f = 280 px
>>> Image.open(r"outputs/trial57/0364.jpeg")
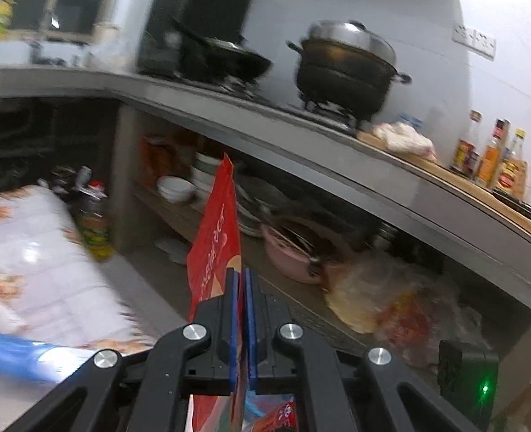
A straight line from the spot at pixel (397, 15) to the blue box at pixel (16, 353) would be 1.35 m long.
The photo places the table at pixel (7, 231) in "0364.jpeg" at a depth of 0.39 m.
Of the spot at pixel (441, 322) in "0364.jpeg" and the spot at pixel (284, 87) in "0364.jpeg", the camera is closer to the spot at pixel (441, 322) in "0364.jpeg".
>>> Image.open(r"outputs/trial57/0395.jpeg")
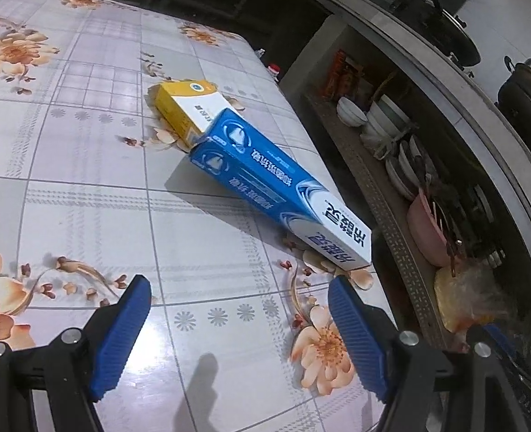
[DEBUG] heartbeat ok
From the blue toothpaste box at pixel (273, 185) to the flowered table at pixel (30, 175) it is 0.19 m.
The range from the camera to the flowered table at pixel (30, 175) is 0.16 m.
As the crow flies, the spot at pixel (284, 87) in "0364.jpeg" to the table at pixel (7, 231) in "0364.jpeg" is 1.14 m.
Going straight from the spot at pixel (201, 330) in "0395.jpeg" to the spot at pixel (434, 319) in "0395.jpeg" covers 0.68 m.
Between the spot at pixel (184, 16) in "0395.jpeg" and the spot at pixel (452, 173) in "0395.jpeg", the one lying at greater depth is the spot at pixel (184, 16) in "0395.jpeg".
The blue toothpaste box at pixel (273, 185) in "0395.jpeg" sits 0.22 m from the camera.
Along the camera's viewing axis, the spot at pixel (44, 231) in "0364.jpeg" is 0.44 m out.
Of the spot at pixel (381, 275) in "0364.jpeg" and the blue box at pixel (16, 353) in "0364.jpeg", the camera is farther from the spot at pixel (381, 275) in "0364.jpeg".
